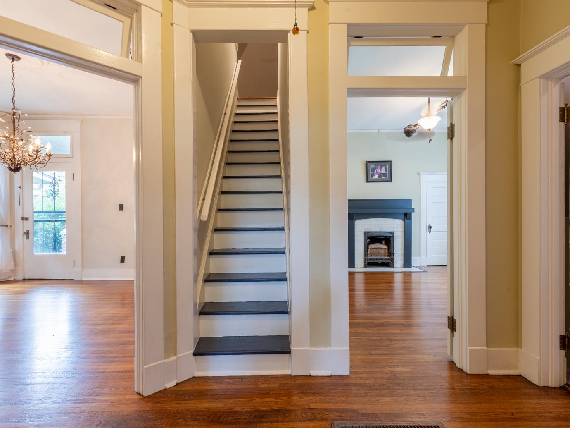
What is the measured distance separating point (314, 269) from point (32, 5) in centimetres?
297

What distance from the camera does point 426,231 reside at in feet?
20.7

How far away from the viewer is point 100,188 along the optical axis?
4763 millimetres

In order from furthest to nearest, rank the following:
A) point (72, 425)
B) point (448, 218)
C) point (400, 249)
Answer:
point (400, 249) → point (448, 218) → point (72, 425)

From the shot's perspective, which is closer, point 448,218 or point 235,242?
point 448,218

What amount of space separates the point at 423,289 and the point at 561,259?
257cm

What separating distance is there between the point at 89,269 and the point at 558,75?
5993 mm

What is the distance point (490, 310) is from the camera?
205cm

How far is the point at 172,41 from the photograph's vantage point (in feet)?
5.94

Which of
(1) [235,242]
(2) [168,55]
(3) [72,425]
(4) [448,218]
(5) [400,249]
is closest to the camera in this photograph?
(3) [72,425]

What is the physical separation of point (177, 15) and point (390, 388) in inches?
106

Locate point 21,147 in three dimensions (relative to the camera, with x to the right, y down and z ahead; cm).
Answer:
(-330, -84, 349)

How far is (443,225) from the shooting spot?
631 centimetres

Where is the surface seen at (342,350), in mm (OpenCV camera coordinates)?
(374, 901, 1953)

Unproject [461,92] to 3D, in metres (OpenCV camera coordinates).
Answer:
(1.19, -0.83, 2.05)

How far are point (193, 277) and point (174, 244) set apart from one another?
0.26 meters

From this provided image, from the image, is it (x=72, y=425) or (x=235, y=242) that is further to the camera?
(x=235, y=242)

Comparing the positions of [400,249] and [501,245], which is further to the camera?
[400,249]

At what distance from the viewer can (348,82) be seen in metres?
1.95

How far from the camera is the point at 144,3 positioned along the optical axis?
167 centimetres

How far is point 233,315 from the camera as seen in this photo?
208cm

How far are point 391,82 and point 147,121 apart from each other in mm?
1581

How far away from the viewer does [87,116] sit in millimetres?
4730
